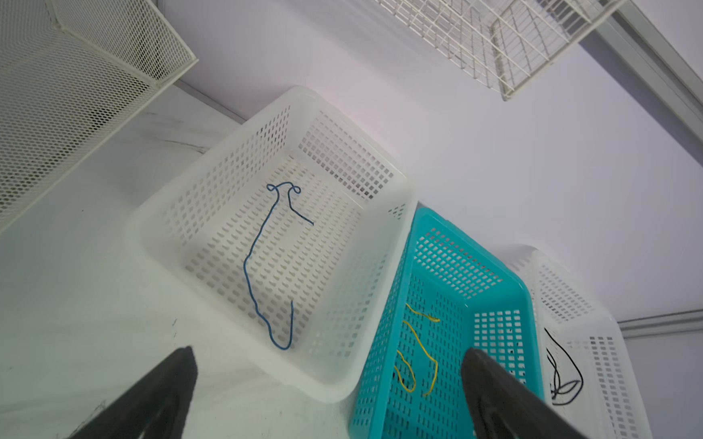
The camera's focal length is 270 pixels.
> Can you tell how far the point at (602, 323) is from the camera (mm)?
The point at (602, 323) sits 640 mm from the camera.
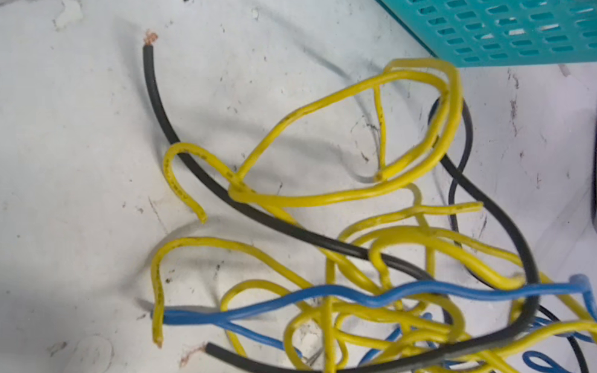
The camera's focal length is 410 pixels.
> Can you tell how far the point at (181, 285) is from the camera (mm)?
The point at (181, 285) sits 128 mm from the camera.
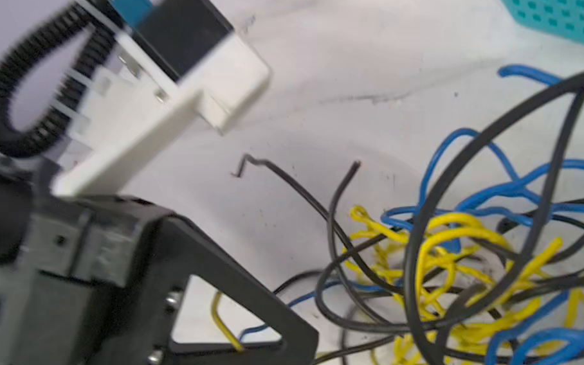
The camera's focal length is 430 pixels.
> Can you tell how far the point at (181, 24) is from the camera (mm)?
The point at (181, 24) sits 166 mm from the camera.
